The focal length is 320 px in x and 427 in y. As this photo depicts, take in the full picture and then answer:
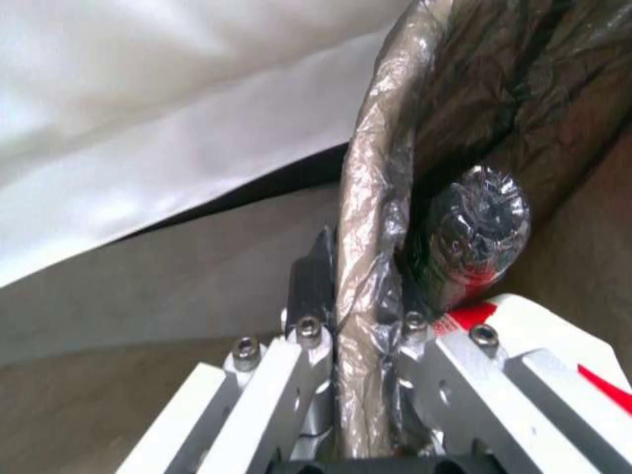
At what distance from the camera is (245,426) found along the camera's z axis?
2.76 inches

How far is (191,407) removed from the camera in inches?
3.04

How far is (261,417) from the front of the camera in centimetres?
7.2

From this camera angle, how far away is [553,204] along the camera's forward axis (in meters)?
0.206

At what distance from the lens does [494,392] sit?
2.77 inches

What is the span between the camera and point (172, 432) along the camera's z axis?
7.2 centimetres

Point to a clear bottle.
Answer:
(477,224)

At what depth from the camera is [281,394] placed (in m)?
0.077

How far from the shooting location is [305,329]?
0.097 meters
